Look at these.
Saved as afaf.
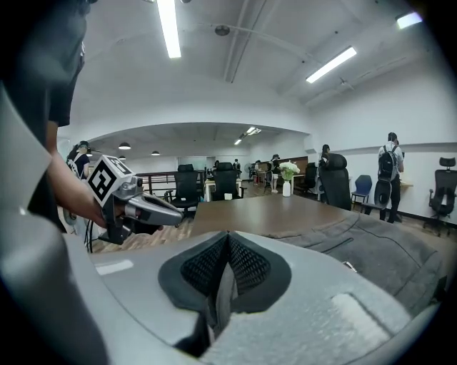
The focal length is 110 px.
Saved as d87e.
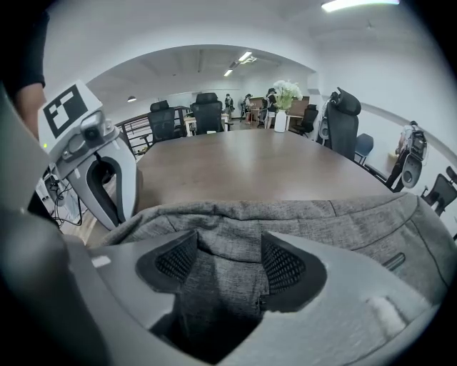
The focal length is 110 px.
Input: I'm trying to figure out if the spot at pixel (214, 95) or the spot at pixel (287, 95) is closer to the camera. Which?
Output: spot at pixel (287, 95)
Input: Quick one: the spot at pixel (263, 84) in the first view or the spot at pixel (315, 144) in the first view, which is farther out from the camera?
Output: spot at pixel (315, 144) in the first view
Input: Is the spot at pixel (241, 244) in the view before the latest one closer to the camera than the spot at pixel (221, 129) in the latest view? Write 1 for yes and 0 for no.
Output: 1
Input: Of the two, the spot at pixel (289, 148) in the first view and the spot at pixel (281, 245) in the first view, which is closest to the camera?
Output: spot at pixel (281, 245) in the first view
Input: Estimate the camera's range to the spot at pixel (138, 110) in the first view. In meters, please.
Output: 1.78
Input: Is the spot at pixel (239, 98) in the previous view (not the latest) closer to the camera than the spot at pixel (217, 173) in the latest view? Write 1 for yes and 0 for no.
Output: 0
